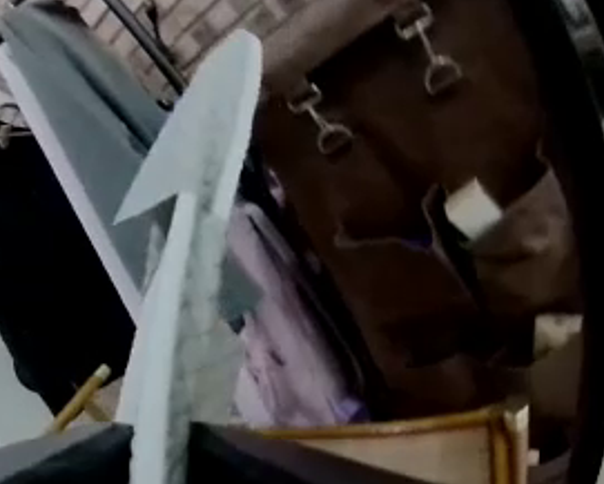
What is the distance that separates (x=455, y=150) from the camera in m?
0.306

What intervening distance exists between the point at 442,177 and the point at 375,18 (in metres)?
0.144

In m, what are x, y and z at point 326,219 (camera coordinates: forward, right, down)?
(0.374, 0.026, -0.023)

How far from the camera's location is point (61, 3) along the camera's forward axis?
16.23 inches

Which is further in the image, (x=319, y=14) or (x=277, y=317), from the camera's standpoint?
(x=277, y=317)

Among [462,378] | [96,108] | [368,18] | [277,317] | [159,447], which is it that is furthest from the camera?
[277,317]

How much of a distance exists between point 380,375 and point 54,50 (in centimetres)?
63.6

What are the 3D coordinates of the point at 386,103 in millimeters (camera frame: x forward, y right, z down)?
(293, 75, -114)

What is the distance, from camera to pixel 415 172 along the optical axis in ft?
1.062

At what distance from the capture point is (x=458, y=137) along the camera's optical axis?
0.984ft

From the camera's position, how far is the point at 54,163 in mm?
358

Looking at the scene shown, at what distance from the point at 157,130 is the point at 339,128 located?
12.80 inches

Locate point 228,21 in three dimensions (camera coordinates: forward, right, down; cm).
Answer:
(64.1, -12.0, -46.4)

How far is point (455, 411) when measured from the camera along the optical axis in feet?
1.414

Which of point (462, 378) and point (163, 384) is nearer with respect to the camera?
point (163, 384)

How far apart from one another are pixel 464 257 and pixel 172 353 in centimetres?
27.5

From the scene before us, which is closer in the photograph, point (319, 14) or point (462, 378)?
point (319, 14)

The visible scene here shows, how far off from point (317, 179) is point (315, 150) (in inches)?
1.26

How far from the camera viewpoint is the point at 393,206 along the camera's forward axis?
34.5cm

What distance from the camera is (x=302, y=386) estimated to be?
516 millimetres

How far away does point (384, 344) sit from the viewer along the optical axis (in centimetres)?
42.7

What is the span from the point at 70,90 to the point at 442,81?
1.258ft

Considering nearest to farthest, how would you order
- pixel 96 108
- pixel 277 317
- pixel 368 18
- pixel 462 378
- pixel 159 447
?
pixel 159 447
pixel 368 18
pixel 96 108
pixel 462 378
pixel 277 317
